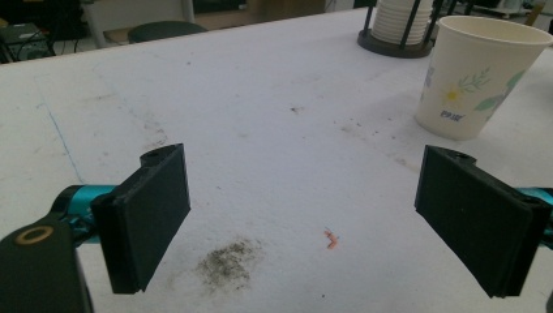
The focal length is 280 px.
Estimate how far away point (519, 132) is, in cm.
25.1
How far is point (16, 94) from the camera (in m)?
0.26
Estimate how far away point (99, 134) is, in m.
0.21
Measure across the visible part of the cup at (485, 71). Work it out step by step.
Physical size ≈ 10.1 cm
Endpoints: (469, 139), (498, 20)
Apparent size = √((498 − 469)² + (139 − 20)²) = 122 px
